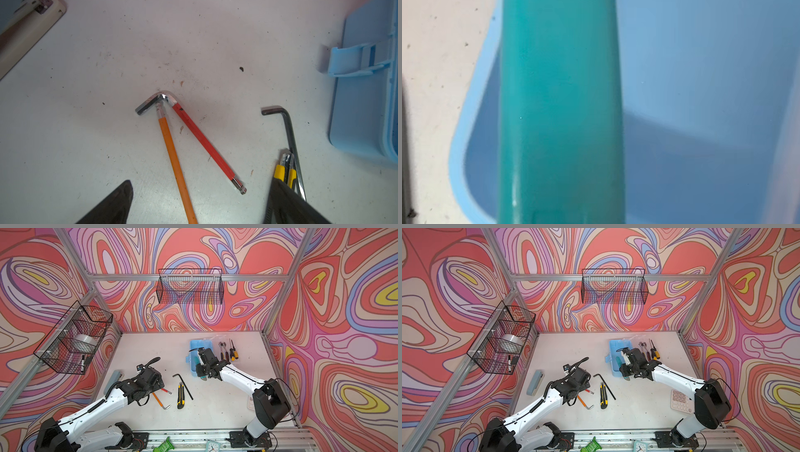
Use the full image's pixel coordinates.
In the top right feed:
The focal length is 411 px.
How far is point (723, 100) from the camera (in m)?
0.19
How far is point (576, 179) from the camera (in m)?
0.09
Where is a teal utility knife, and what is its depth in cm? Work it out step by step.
Pixel: (557, 95)
Opposite edges: (499, 181), (624, 181)
Size in the image = 624 - 499 = 125 px
Physical size ≈ 2.7 cm
Distance from the camera = focal length · physical size / size in the image = 411 · 2.7 / 125 = 8.9 cm
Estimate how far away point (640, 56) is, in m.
0.21
